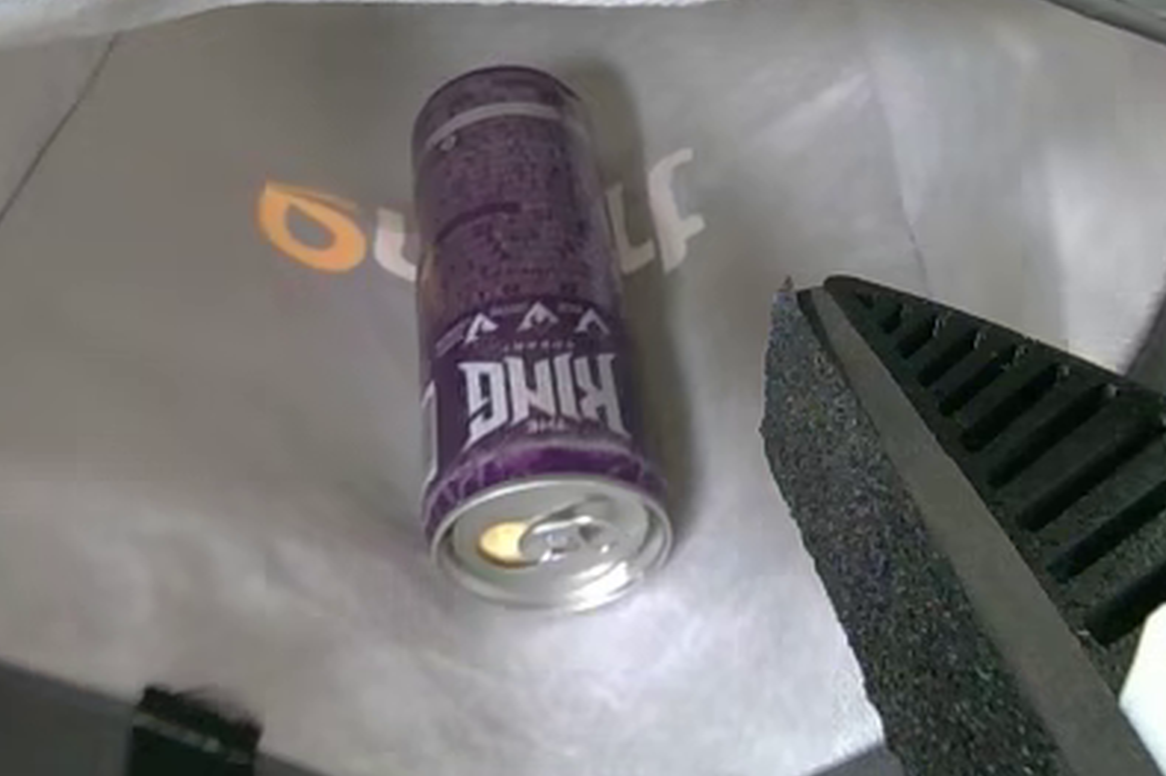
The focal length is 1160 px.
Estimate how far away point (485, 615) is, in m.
0.275
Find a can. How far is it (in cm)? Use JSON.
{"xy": [544, 497], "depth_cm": 25.6}
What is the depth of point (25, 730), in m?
0.200
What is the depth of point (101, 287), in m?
0.301
